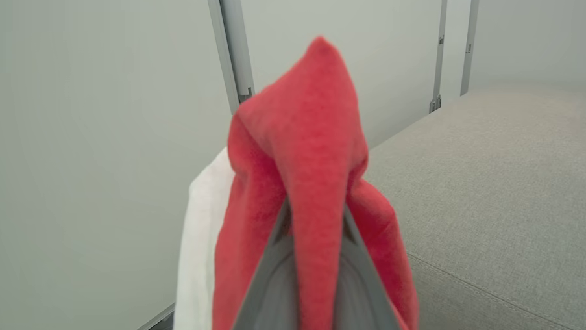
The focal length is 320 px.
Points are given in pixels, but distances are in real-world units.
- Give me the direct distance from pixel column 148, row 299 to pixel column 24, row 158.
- It's about 38.0 centimetres.
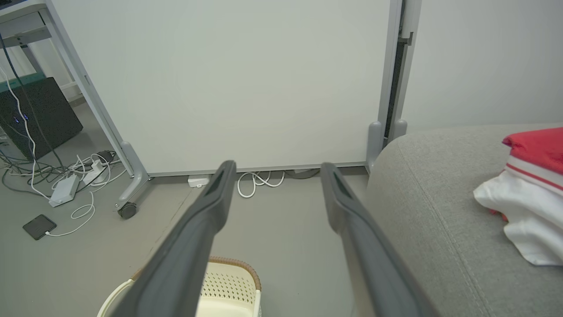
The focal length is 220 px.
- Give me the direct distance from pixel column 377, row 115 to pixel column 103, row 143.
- It's about 186.7 centimetres.
